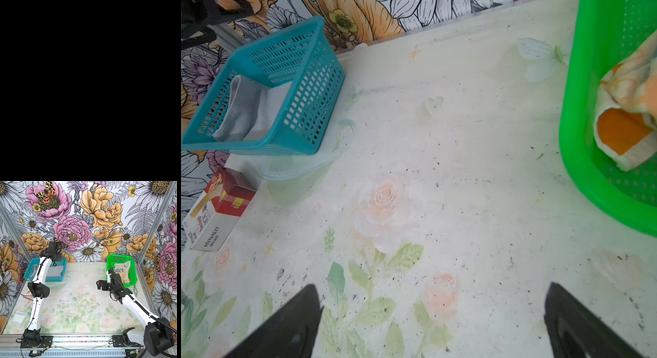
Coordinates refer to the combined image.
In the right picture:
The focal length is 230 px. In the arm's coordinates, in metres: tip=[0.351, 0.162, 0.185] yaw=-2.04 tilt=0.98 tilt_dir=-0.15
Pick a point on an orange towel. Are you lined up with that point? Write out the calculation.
Orange towel: at (620, 133)
Where the gripper would land if it went straight down: (500, 287)
Offset right in the image ≈ 0.137 m
Offset up in the image ≈ 0.128 m
Image right, in the arm's axes = (cos(yaw), sin(yaw)) = (cos(-2.04), sin(-2.04)) = (-0.452, -0.892)
Image up, in the arm's axes = (-sin(yaw), cos(yaw)) = (0.892, -0.452)
Move = offset right × image right + offset up × image up = 0.137 × (-0.452, -0.892) + 0.128 × (0.892, -0.452) = (0.052, -0.180) m
New position = tip + move = (0.351, 0.162) + (0.052, -0.180) = (0.403, -0.018) m
Distance to move = √(0.052² + (-0.180)²) = 0.187 m
Lined up (within 0.02 m)? 0.187 ≥ 0.02, so no
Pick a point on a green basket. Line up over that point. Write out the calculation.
Green basket: at (582, 90)
Where the gripper would land if it went straight down: (500, 287)
Offset right in the image ≈ 0.097 m
Offset up in the image ≈ 0.133 m
Image right, in the arm's axes = (cos(yaw), sin(yaw)) = (cos(-2.04), sin(-2.04)) = (-0.452, -0.892)
Image up, in the arm's axes = (-sin(yaw), cos(yaw)) = (0.892, -0.452)
Move = offset right × image right + offset up × image up = 0.097 × (-0.452, -0.892) + 0.133 × (0.892, -0.452) = (0.075, -0.147) m
New position = tip + move = (0.351, 0.162) + (0.075, -0.147) = (0.426, 0.015) m
Distance to move = √(0.075² + (-0.147)²) = 0.165 m
Lined up before moving (within 0.02 m)? 0.165 ≥ 0.02, so no
